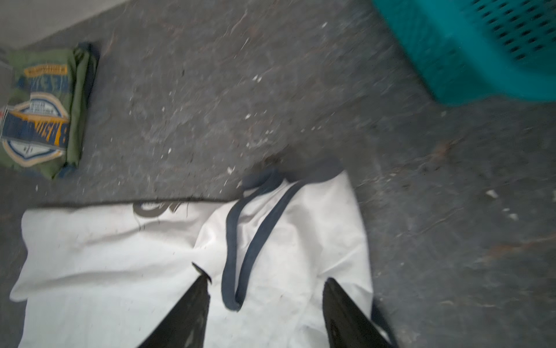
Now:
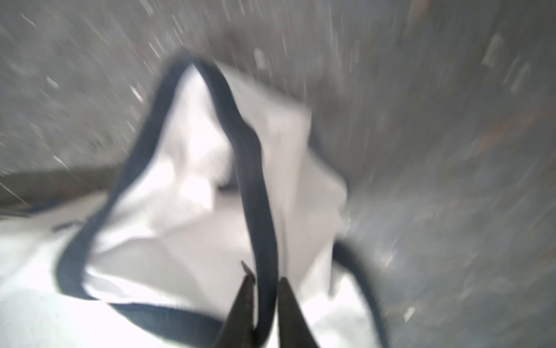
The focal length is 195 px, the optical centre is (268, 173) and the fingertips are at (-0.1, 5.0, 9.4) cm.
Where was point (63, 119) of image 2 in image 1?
[170, 176]
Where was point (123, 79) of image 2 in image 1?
[223, 160]
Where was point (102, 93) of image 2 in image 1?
[204, 164]
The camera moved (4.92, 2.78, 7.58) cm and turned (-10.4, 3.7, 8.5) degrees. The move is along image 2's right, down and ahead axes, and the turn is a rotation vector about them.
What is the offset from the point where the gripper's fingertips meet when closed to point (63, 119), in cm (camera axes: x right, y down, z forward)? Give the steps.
In image 1: (170, 176)
Lens distortion: small
With the camera's turn undone = (170, 176) rotated by (10.4, -3.7, -8.5) degrees = (152, 156)
Shift in x = 152 - 63 = 89 px
Pixels from centre = 152 - 268 = -116 px
Depth = (focal length × move right - pixels from centre × move ahead) / shift = (195 × 4.92 - (-116) × 7.58) / 89 = (959.4 - (-879.28)) / 89 = 1838.68 / 89 = 20.7 cm
Right of the camera ≈ -21.8 cm
Down from the camera ≈ -5.4 cm
Offset = (right, down, depth) - fingertips = (-21.8, -5.4, 20.7) - (-0.1, 5.0, 9.4) = (-21.7, -10.4, 11.3) cm
Between the fingers? no
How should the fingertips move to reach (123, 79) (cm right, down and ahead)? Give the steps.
In image 1: (223, 160)
Lens distortion: small
With the camera's turn undone = (223, 160) rotated by (10.4, -3.7, -8.5) degrees = (204, 131)
Shift in x = 204 - 123 = 81 px
Pixels from centre = 204 - 268 = -64 px
Depth = (focal length × move right - pixels from centre × move ahead) / shift = (195 × 4.92 - (-64) × 7.58) / 81 = (959.4 - (-485.12)) / 81 = 1444.52 / 81 = 17.8 cm
Right of the camera ≈ -13.2 cm
Down from the camera ≈ -8.0 cm
Offset = (right, down, depth) - fingertips = (-13.2, -8.0, 17.8) - (-0.1, 5.0, 9.4) = (-13.1, -13.0, 8.4) cm
Between the fingers? no
